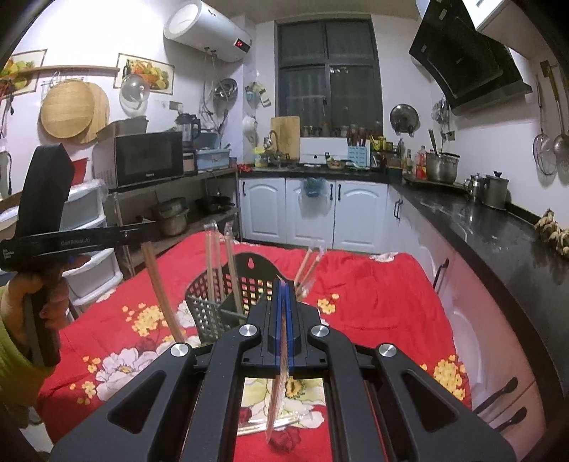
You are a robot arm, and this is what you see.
From the camera's point of view, is the microwave at (149,158) or the red flowered cloth at (373,284) farther away?
A. the red flowered cloth B. the microwave

B.

Which is more close to camera, point (123,354) or point (462,312)?
A. point (462,312) B. point (123,354)

B.

What depth would a depth sensor at the camera report for point (166,152)?
A. 45 cm B. 98 cm

B.

